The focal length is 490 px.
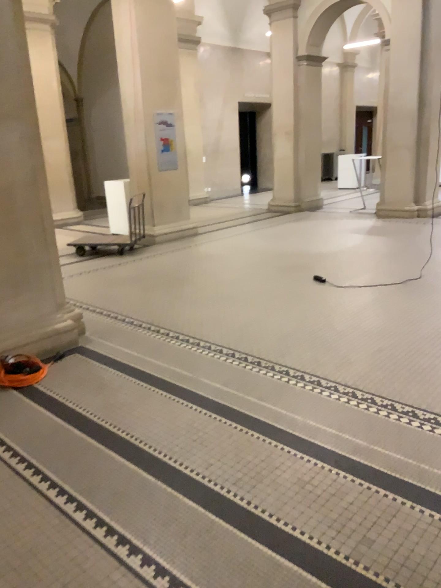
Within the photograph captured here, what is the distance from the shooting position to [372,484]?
226 centimetres

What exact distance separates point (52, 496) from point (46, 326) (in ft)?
6.05

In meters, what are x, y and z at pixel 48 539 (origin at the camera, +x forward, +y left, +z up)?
(2.04, 0.71, -1.04)

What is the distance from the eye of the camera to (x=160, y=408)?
3020 millimetres

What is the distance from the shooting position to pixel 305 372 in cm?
340

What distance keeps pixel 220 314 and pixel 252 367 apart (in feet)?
3.72

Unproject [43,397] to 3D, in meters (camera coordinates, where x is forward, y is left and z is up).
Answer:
(3.24, 1.15, -0.72)

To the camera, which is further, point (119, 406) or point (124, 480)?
point (119, 406)

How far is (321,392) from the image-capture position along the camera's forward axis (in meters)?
3.11

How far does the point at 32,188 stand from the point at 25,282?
722 mm

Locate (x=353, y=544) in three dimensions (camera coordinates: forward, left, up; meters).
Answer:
(1.92, -0.52, -1.00)

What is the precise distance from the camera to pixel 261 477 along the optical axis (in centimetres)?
234

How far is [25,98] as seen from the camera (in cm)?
359

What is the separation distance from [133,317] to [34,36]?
2.75m

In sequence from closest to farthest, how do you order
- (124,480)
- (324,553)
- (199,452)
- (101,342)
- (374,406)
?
(324,553), (124,480), (199,452), (374,406), (101,342)

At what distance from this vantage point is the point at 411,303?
15.2 feet

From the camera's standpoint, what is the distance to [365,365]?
3451 mm

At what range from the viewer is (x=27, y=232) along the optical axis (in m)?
3.77

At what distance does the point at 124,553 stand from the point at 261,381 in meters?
1.57

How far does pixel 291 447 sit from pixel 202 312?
2250 mm

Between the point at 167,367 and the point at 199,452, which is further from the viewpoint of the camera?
the point at 167,367

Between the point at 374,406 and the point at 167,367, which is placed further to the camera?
the point at 167,367

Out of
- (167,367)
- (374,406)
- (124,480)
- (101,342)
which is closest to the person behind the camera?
(124,480)
